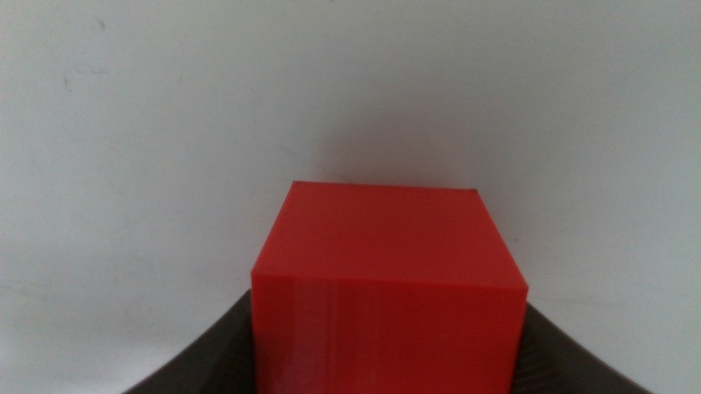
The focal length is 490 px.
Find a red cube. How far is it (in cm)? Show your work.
Location: (386, 287)
Opposite edges: (252, 287), (527, 287)
Apparent size = 527 − 252 = 275 px
Real size ≈ 5.2 cm
Depth = focal length × real size ÷ apparent size = 490 × 5.2 ÷ 275 = 9.3 cm
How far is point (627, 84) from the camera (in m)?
0.141
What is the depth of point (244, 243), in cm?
16.1
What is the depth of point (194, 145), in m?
0.150
